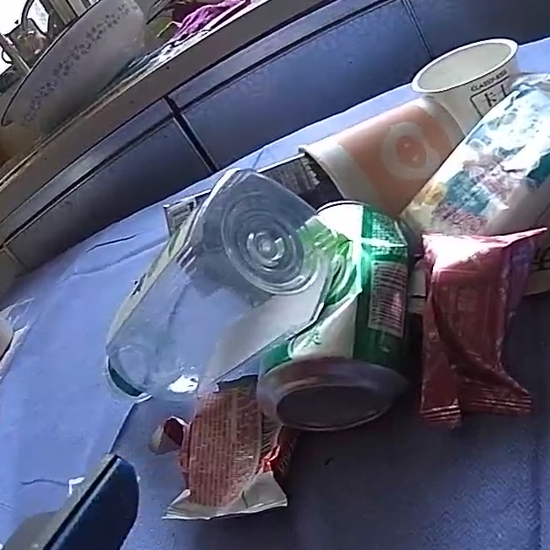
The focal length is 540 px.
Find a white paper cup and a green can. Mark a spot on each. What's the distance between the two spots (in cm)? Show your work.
White paper cup: at (450, 88), depth ≈ 28.4 cm
Green can: at (334, 375), depth ≈ 21.1 cm
Difference in the image plane ≈ 16.4 cm
Depth difference = 28.4 - 21.1 = 7.3 cm
Total distance = √(difference in the image plane² + depth difference²) = √(16.4² + 7.3²) = 18.0 cm
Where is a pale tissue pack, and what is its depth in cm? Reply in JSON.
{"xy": [524, 167], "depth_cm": 22.5}
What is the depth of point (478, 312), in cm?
20.5
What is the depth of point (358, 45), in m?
0.729
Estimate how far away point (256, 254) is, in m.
0.212
